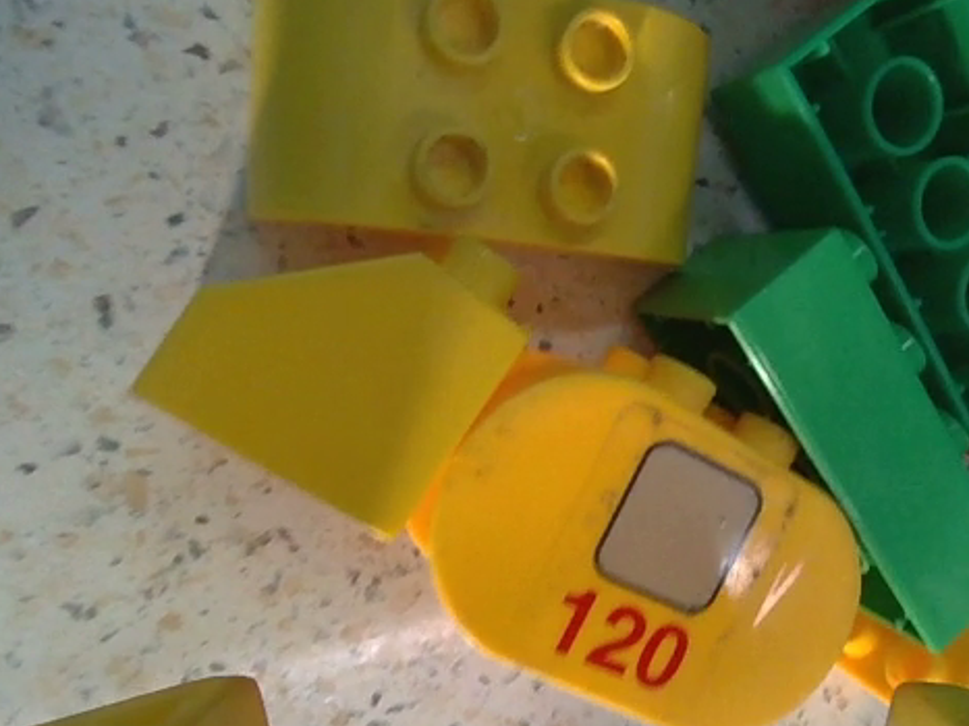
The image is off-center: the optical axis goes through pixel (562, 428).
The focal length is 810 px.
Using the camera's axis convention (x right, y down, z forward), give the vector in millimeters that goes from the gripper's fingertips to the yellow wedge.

-26, -39, -8

